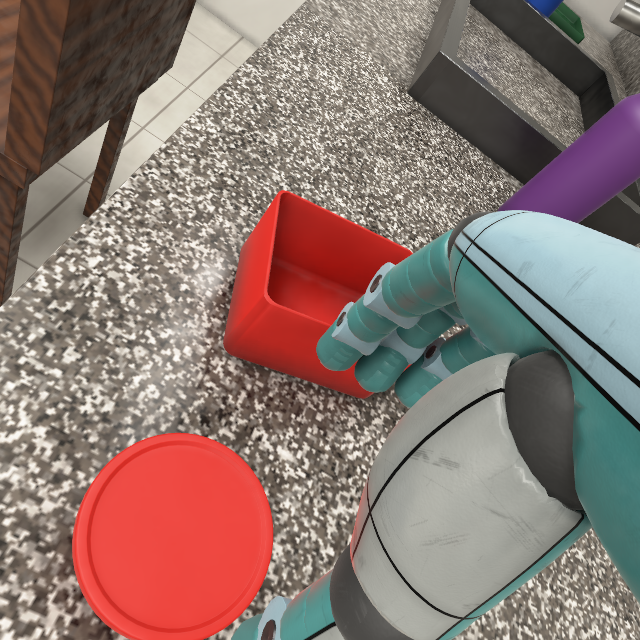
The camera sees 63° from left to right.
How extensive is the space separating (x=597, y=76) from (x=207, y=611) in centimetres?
153.6

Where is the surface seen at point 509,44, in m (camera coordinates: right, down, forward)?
(0.471, -0.685, 1.306)

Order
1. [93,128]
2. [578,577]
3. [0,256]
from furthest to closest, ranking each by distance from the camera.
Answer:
[0,256]
[93,128]
[578,577]

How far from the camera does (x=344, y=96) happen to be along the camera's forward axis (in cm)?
73.1

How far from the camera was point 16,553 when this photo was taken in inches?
11.10

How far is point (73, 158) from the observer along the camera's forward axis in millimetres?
1578

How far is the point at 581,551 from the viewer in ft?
1.67

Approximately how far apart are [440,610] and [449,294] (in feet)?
0.29

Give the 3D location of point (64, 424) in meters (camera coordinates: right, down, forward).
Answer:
(-0.159, 0.065, 0.327)

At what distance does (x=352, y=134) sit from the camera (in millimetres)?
689

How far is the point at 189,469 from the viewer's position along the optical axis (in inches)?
11.54

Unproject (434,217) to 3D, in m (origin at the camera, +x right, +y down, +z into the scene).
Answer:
(0.150, -0.134, 0.688)

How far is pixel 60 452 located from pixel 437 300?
10.30 inches

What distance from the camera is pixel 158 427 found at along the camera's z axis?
35.7 cm

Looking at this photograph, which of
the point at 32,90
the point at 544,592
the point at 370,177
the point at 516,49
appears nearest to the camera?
the point at 544,592

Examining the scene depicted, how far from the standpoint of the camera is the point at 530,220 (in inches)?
4.63

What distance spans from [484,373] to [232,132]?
53.0 centimetres

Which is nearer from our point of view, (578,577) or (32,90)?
(578,577)

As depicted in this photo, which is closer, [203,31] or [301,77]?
[301,77]

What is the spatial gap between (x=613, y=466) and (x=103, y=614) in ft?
0.81

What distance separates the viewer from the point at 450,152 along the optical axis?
81.4cm

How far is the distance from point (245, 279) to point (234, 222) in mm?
99
